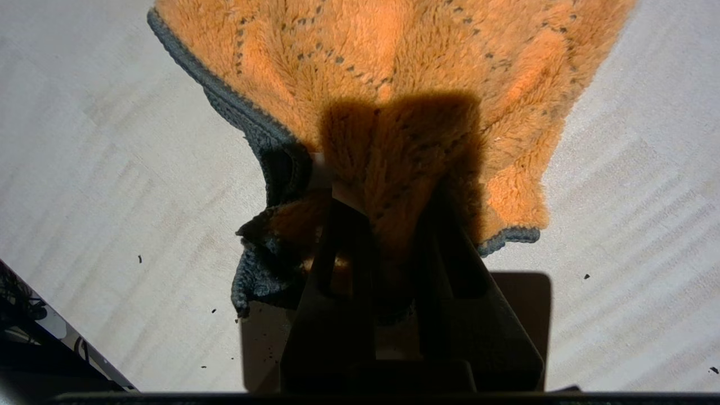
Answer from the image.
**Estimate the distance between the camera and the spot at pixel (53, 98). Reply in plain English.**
In camera coordinates, the spot at pixel (53, 98) has a depth of 139 millimetres.

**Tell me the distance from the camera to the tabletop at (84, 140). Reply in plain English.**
The scene depth at the tabletop at (84, 140) is 140 millimetres.

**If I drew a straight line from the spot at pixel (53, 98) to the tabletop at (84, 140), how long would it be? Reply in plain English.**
Straight-line distance, the spot at pixel (53, 98) to the tabletop at (84, 140): 20 millimetres.

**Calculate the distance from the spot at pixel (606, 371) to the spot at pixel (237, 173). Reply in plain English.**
The real-world distance between the spot at pixel (606, 371) and the spot at pixel (237, 173) is approximately 152 millimetres.

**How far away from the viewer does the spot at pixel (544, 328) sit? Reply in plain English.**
The camera sees the spot at pixel (544, 328) at a depth of 130 millimetres.

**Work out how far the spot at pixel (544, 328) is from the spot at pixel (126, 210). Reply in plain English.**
The spot at pixel (544, 328) and the spot at pixel (126, 210) sit about 163 millimetres from each other.

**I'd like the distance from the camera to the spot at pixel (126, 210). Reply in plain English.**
As far as I can tell, the spot at pixel (126, 210) is 140 millimetres from the camera.

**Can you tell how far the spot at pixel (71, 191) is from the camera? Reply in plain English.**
From the viewpoint of this photo, the spot at pixel (71, 191) is 143 millimetres away.

